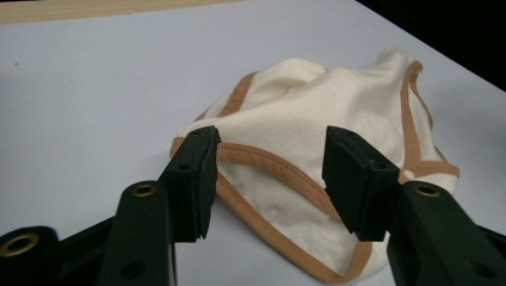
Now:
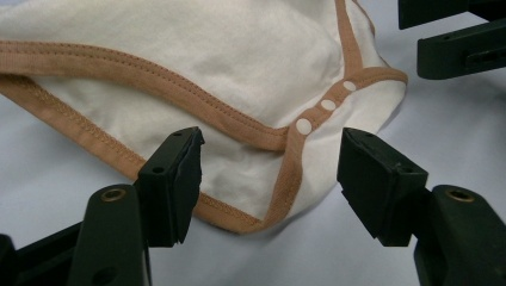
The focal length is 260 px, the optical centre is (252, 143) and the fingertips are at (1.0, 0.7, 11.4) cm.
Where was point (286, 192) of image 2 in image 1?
[361, 258]
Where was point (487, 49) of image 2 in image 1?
out of view
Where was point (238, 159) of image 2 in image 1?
[324, 225]
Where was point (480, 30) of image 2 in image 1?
out of view
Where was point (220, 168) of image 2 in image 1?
[311, 231]
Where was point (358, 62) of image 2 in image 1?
[417, 153]
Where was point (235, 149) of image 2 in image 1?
[324, 219]
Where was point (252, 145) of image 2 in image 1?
[334, 217]
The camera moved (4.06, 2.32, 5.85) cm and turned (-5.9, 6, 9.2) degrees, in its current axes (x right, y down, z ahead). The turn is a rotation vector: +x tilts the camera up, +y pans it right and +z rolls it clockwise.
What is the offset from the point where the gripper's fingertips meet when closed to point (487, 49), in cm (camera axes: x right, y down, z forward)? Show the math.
Match in image 1: out of view, so can't triangulate
Estimated depth ~ 14.3 cm
Right of the camera = (x - centre x) * depth / focal length = (487 - 252) * 14.3 / 260 = 12.9 cm
Down from the camera = (y - centre y) * depth / focal length = (49 - 143) * 14.3 / 260 = -5.2 cm
From the fingertips = (right, down, depth) - fingertips = (12.9, -5.2, 14.3) - (1.0, 0.7, 11.4) = (11.9, -5.9, 2.9) cm
If I closed now, would that point be between the fingertips? no
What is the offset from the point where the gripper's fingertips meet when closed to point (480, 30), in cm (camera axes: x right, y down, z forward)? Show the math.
Match in image 1: out of view, so can't triangulate
Estimated depth ~ 14.2 cm
Right of the camera ~ 12.6 cm
Down from the camera ~ -6.2 cm
From the fingertips = (right, down, depth) - fingertips = (12.6, -6.2, 14.2) - (1.0, 0.7, 11.4) = (11.6, -6.9, 2.8) cm
If I closed now, would that point be between the fingertips? no
